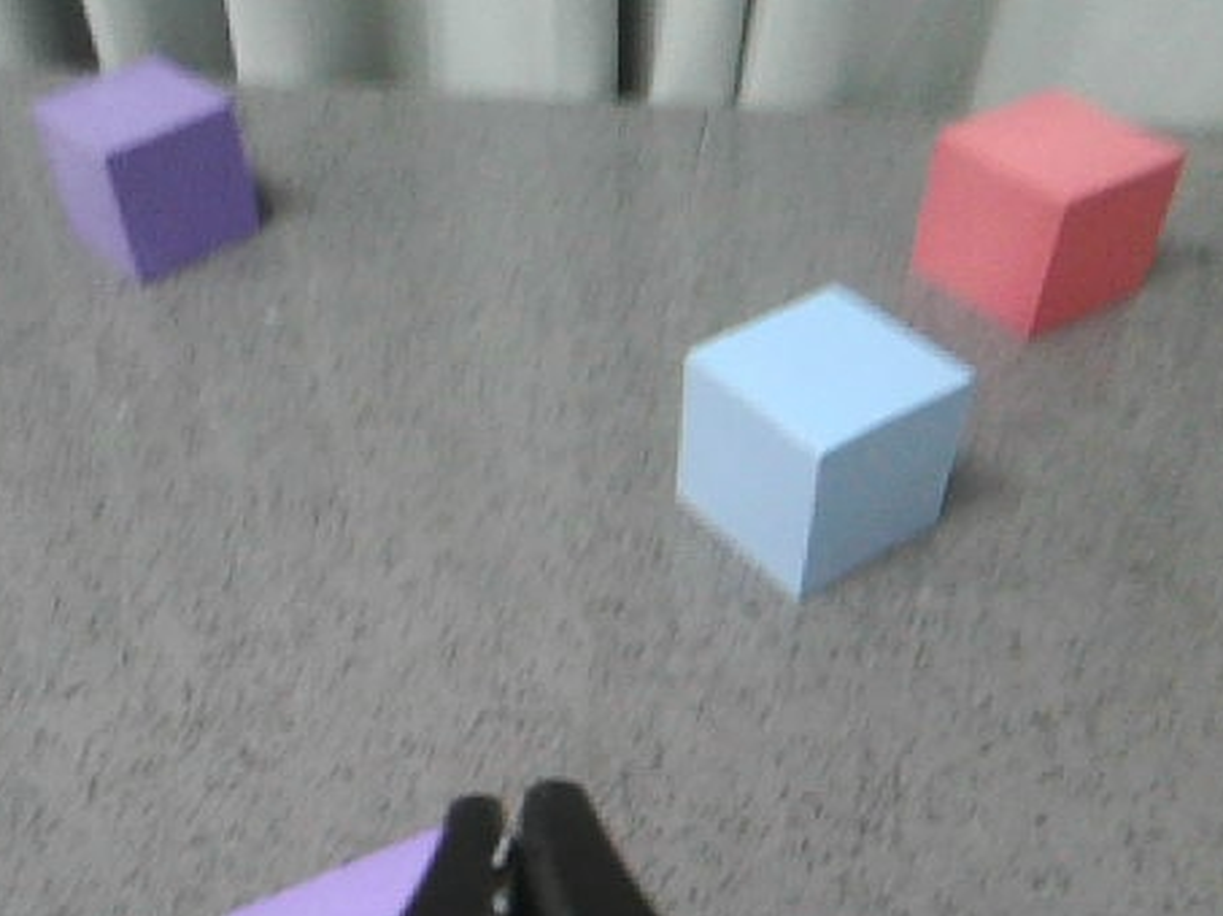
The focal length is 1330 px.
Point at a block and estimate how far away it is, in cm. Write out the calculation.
Position in the image: (1048, 193)
Edges: (932, 163), (1151, 263)
Size in pixels = sqrt((1151 - 932)**2 + (263 - 163)**2) = 241 px
True size ~ 9.1 cm
Distance = focal length * true size / size in pixels = 1330 * 9.1 / 241 = 50.2 cm
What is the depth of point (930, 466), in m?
0.406
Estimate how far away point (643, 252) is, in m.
0.549
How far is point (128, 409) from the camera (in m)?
0.487
